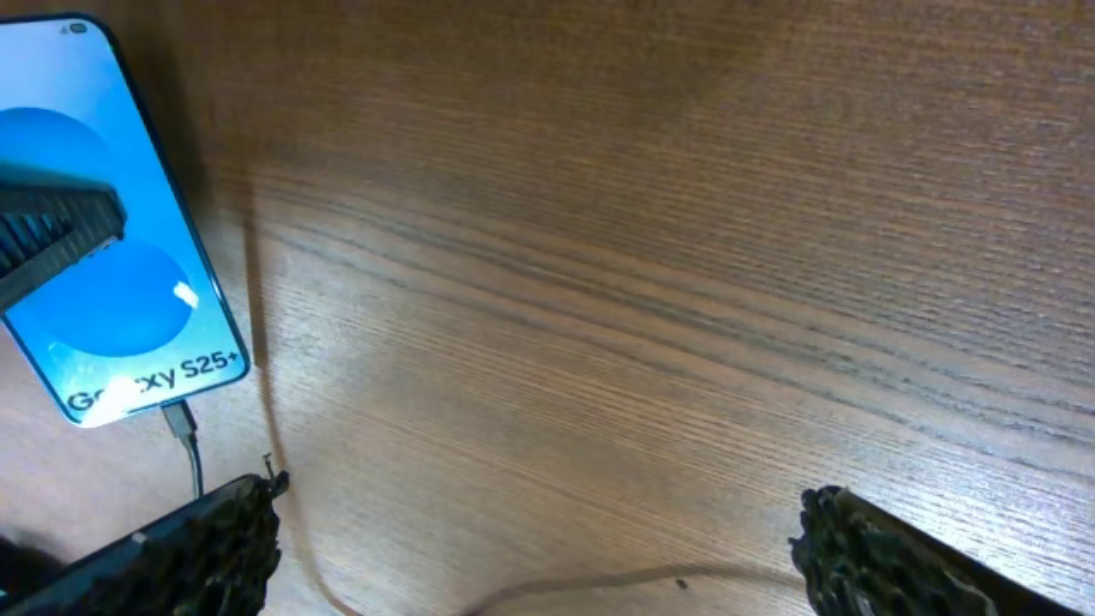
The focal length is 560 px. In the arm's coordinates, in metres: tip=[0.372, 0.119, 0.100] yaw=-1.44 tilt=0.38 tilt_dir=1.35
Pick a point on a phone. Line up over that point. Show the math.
Phone: pixel (124, 327)
Where the gripper would land: (654, 319)
Offset right in the image ≈ -0.222 m
Offset up in the image ≈ -0.018 m
Image right, in the arm's axes = (cos(yaw), sin(yaw)) = (cos(-1.44), sin(-1.44)) = (0.130, -0.991)
Image up, in the arm's axes = (-sin(yaw), cos(yaw)) = (0.991, 0.130)
Move = offset right × image right + offset up × image up = -0.222 × (0.130, -0.991) + (-0.018) × (0.991, 0.130) = (-0.047, 0.218) m
Target = tip + move = (0.372, 0.119) + (-0.047, 0.218) = (0.325, 0.337) m
Distance to move = √((-0.047)² + 0.218²) = 0.223 m
Already lined up (within 0.02 m)? 0.223 ≥ 0.02, so no
